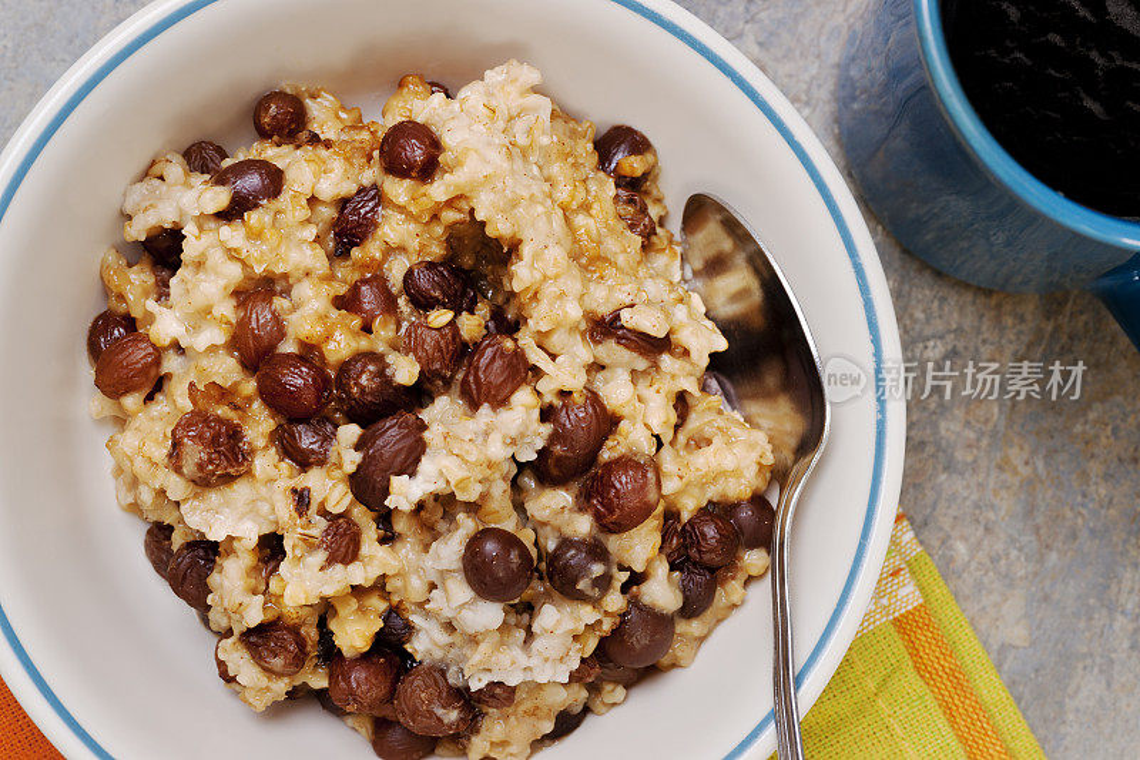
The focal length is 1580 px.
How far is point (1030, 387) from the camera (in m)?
0.353
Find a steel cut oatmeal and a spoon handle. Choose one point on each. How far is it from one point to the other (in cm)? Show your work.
Steel cut oatmeal: at (429, 415), depth: about 28.0 cm
Spoon handle: at (784, 625), depth: about 28.6 cm
Difference in the image plane: about 7.4 cm
Depth difference = 28.6 - 28.0 = 0.6 cm
Distance = sqrt(difference in the image plane^2 + depth difference^2) = sqrt(7.4^2 + 0.6^2) = 7.4 cm
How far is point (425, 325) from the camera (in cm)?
27.8
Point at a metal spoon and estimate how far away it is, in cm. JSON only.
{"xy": [763, 391], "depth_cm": 30.4}
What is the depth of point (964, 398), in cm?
34.9
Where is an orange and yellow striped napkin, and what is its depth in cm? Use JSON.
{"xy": [915, 676], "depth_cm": 33.4}
